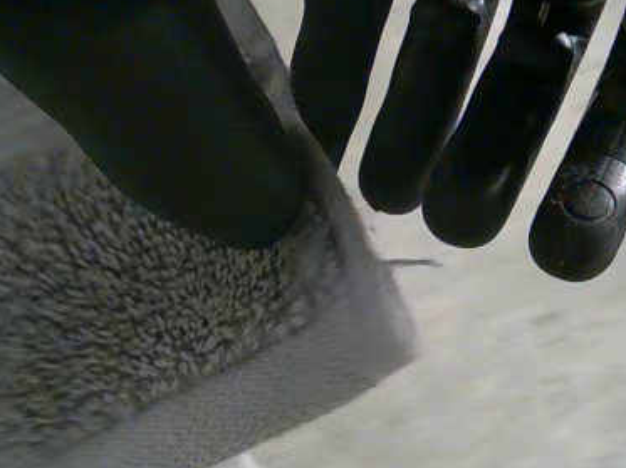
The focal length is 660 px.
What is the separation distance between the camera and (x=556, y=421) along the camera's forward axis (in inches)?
23.62

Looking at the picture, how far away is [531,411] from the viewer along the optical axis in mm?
598

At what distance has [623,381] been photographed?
62.0cm

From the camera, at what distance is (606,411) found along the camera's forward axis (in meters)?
0.61

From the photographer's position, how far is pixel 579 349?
0.62 m

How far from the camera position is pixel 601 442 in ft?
1.98

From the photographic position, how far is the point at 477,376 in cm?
59.7
